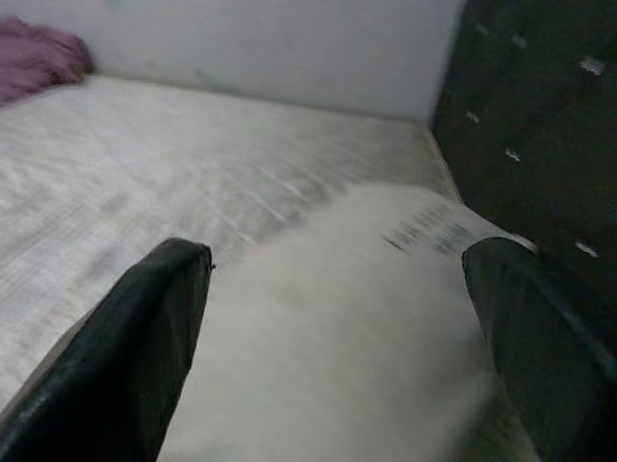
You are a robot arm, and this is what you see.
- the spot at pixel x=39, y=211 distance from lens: 27.8 inches
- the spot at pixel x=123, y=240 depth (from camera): 26.2 inches
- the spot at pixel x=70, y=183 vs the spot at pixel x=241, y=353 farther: the spot at pixel x=70, y=183
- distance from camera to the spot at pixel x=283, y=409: 11.4 inches
